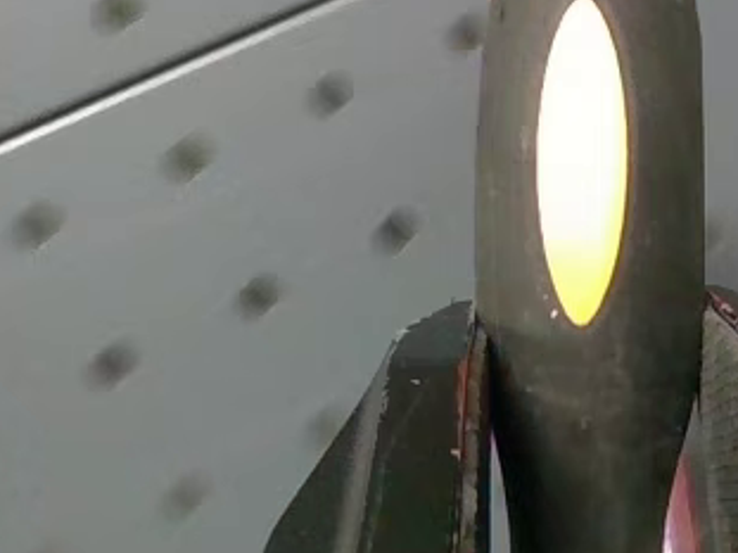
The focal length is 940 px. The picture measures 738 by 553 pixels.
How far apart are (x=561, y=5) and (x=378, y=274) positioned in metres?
0.082

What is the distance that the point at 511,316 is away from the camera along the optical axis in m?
0.088

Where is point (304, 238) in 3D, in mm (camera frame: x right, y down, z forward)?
(-10, -6, 160)

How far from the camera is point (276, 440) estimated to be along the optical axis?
0.540ft

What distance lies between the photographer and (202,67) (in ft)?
0.506

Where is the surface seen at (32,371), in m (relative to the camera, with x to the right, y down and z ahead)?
(-0.054, 0.015, 0.160)

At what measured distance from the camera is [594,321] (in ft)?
0.276

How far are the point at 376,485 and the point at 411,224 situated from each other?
95mm

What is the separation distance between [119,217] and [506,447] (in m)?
0.090

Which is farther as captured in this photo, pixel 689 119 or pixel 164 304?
pixel 164 304

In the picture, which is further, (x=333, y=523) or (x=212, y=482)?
(x=212, y=482)

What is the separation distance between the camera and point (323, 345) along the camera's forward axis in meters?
0.163

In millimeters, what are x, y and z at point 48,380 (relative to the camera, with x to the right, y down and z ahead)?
(-51, 17, 160)

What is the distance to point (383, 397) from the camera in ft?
0.257

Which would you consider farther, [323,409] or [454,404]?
[323,409]

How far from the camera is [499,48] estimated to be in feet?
0.302

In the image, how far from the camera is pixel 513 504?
9.0 centimetres

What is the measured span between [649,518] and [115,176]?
0.104 metres

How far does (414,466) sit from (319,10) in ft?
0.336

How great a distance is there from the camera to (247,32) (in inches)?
6.07

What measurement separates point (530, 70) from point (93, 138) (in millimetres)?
89
